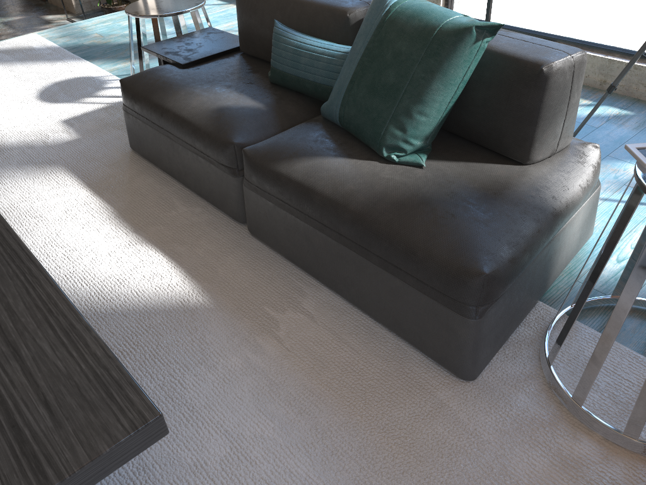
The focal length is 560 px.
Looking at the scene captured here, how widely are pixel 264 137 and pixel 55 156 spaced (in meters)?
1.30

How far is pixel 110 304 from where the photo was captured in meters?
1.85

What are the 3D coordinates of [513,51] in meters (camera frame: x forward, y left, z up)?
(1.64, -0.56, 0.56)

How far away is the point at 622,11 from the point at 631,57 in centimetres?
23

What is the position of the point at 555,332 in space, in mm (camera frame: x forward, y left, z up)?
(1653, -687, -266)

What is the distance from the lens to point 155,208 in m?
2.33

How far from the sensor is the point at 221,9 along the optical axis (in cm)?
483

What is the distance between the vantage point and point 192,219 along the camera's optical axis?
7.37 feet

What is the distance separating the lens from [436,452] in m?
1.37

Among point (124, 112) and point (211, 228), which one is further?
point (124, 112)

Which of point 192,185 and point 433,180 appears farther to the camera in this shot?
point 192,185

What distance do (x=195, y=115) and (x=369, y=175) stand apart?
0.88 m

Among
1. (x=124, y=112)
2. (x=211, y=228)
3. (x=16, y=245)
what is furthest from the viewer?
(x=124, y=112)

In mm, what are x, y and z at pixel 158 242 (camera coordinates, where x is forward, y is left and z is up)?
(2128, 628, 1)

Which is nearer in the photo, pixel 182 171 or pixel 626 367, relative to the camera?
pixel 626 367

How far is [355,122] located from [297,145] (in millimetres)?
213

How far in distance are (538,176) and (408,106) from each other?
44cm

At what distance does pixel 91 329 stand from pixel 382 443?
2.50 ft

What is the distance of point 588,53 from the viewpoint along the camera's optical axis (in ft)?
9.84

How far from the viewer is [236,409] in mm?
1489

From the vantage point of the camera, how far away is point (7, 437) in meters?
1.10

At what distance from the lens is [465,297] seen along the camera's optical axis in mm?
1400

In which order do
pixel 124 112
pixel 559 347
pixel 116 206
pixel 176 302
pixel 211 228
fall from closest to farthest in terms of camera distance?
1. pixel 559 347
2. pixel 176 302
3. pixel 211 228
4. pixel 116 206
5. pixel 124 112
